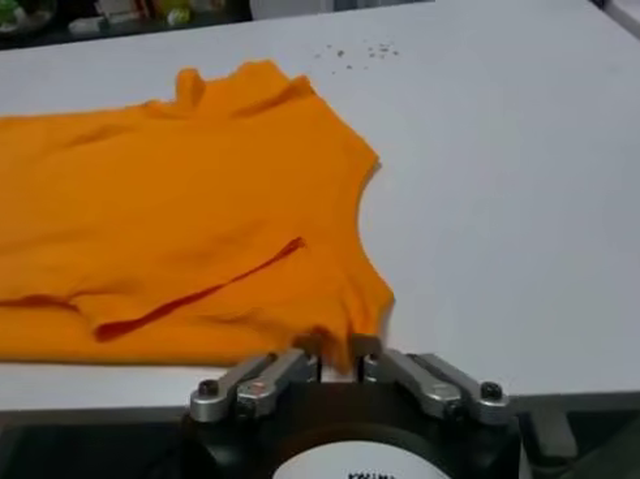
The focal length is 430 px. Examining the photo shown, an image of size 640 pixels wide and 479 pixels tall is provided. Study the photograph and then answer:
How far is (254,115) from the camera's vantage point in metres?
0.46

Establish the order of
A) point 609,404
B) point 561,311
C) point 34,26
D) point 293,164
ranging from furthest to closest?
point 34,26 → point 293,164 → point 561,311 → point 609,404

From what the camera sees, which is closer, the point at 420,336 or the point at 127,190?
the point at 420,336

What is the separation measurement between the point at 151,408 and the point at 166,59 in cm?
51.0

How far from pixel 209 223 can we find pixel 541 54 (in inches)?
16.55

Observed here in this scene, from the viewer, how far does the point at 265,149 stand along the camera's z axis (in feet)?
1.34

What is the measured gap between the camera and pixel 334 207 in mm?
341

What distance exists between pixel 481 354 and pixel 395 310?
56mm

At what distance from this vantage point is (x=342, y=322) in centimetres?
26.3

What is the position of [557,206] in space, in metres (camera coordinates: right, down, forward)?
(0.178, -0.025, 0.321)

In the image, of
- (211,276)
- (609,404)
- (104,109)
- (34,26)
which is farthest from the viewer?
(34,26)

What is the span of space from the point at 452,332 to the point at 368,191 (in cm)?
14.1

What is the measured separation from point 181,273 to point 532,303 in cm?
23.5

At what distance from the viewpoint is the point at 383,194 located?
0.35 meters

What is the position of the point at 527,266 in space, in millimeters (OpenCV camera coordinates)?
(138, 18, 285)

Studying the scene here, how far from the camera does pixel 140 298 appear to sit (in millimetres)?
293

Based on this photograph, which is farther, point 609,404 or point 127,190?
point 127,190

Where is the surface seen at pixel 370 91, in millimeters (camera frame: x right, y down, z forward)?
(56, -162, 470)

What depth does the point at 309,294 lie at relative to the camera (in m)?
0.28

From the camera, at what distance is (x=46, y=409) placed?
0.814ft

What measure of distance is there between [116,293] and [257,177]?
151 mm

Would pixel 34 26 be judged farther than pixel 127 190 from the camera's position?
Yes

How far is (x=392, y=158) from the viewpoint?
15.01 inches
